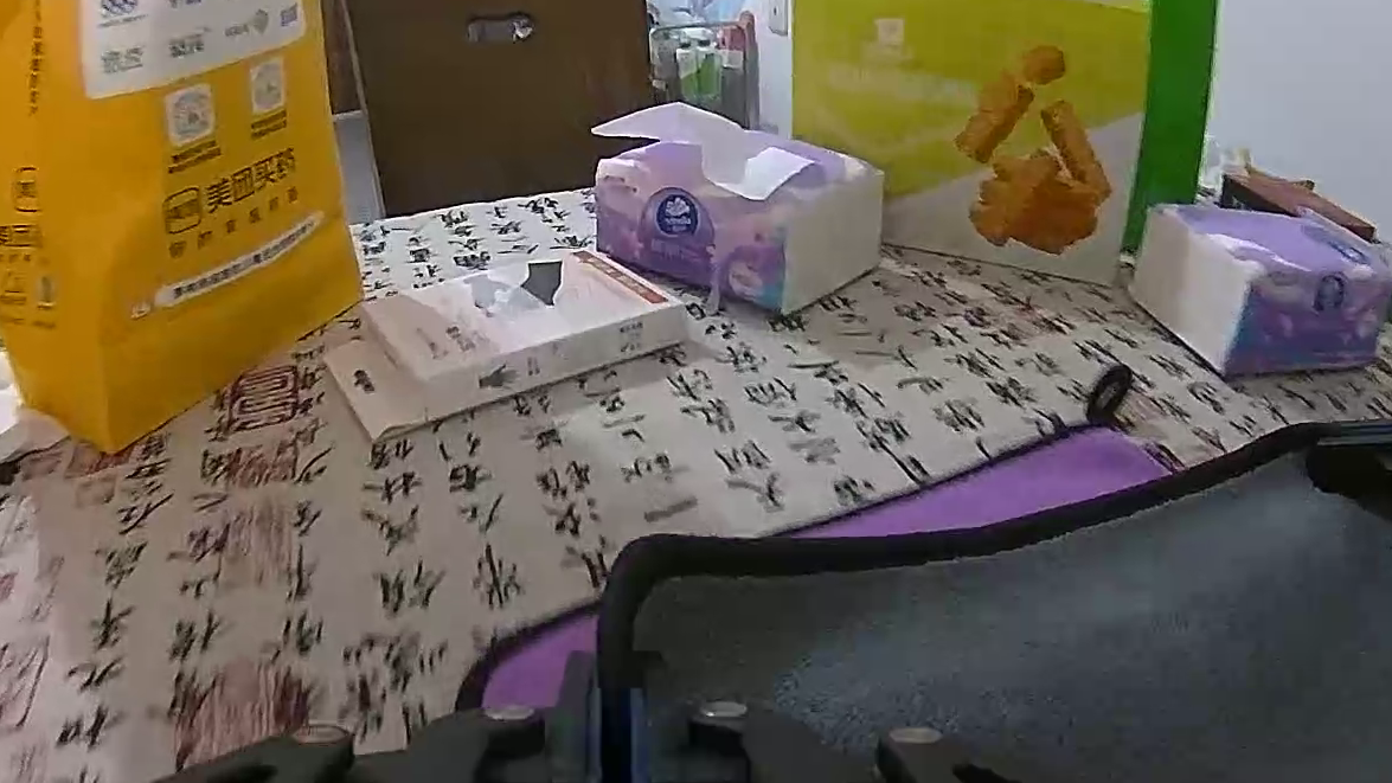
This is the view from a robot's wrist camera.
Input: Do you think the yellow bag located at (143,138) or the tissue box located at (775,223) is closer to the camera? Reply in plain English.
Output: The closer one is the yellow bag.
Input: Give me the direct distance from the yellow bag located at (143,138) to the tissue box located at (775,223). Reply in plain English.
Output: About 28.7 centimeters apart.
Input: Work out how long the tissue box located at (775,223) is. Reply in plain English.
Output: It's 16.4 centimeters long.
